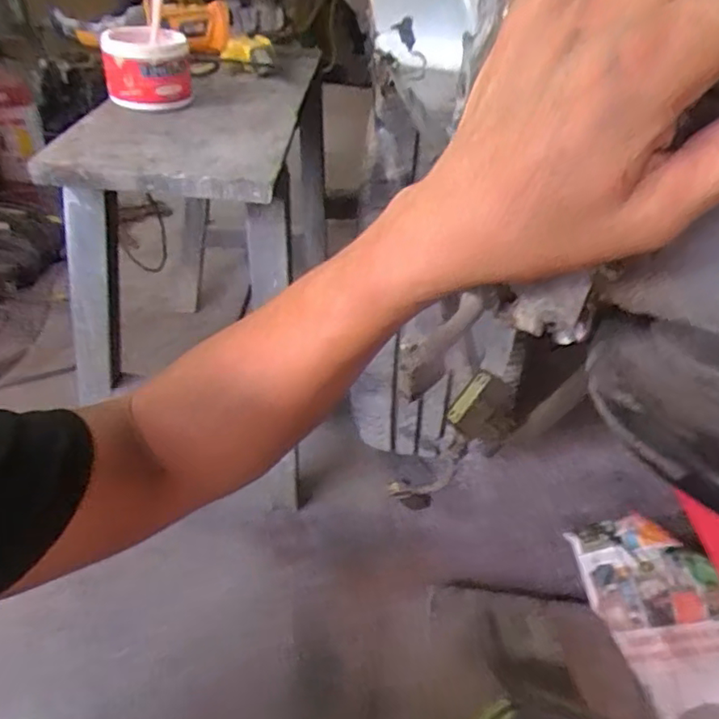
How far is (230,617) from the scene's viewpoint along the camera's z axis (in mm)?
888

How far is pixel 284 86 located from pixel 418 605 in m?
0.817

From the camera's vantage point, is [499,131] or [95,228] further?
[95,228]

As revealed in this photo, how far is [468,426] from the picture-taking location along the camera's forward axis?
1.409 ft

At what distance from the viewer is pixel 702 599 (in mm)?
853

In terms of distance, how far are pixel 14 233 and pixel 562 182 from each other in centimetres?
162.7

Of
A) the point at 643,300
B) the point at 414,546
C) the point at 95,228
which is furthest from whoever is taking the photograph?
the point at 414,546

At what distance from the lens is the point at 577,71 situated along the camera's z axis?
175 millimetres

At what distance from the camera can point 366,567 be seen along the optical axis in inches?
38.21

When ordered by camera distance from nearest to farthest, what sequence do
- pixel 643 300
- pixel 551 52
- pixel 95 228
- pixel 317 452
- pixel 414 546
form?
pixel 551 52
pixel 643 300
pixel 95 228
pixel 414 546
pixel 317 452

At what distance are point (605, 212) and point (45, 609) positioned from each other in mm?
965

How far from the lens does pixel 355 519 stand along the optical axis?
105.5cm

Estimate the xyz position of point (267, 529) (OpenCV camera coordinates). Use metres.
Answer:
(-0.153, 0.284, 0.992)

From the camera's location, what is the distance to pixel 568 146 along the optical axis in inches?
7.07

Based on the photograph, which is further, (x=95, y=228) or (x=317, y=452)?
(x=317, y=452)

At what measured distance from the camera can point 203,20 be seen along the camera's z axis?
39.10 inches

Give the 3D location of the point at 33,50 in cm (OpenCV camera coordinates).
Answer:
(-88.6, -84.0, 161.5)

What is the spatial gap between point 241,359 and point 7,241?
1484mm

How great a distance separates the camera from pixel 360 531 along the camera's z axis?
103.4cm

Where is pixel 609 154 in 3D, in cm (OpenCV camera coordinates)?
(7.4, -6.0, 17.5)

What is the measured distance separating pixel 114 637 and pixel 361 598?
1.191 feet

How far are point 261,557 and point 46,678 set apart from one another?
32.7 centimetres

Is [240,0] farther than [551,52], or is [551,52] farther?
[240,0]
